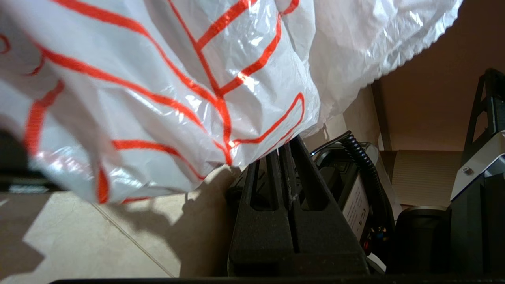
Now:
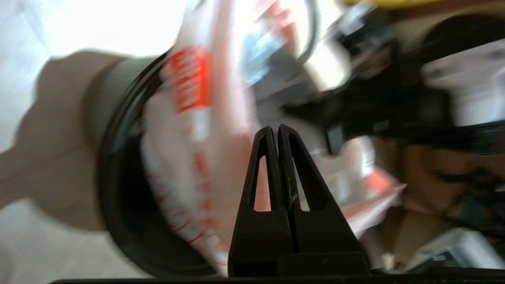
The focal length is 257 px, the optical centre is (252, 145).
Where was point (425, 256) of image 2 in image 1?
[472, 176]
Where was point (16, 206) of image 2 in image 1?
out of view
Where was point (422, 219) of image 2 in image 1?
[412, 157]
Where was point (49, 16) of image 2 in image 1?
out of view
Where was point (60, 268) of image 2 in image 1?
out of view
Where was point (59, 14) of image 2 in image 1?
out of view
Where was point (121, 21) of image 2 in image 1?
out of view
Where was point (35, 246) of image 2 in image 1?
out of view
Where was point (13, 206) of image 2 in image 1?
out of view
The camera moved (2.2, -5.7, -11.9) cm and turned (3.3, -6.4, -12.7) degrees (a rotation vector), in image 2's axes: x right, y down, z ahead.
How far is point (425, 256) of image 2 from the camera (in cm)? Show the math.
In image 1: (472, 176)
Lens distortion: small
Without the rotation = (472, 176) rotated by (-3.3, 6.4, 12.7) degrees = (515, 253)
Disparity in x = 515 - 425 = 90 px
Pixels from centre = 515 - 252 = 263 px
Depth = (focal length × move right - pixels from centre × move ahead) / disparity = (257 × 2.2 - 263 × (-11.9)) / 90 = (565.4 - (-3129.7)) / 90 = 3695.1 / 90 = 41.1 cm
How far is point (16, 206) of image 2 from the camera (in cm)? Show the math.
In image 1: out of view, so can't triangulate
Depth ≈ 37.0 cm
